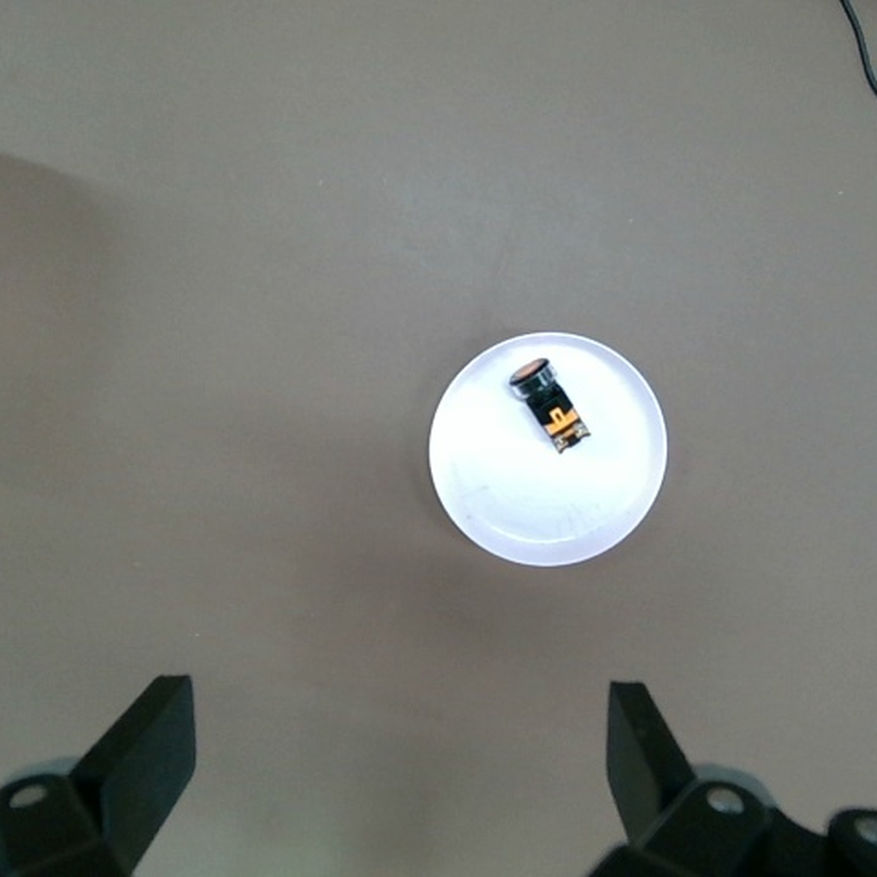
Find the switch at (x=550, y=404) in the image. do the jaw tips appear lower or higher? lower
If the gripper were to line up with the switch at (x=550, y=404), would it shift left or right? right
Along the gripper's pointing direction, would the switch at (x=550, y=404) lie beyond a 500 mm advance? no
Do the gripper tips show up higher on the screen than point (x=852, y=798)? yes
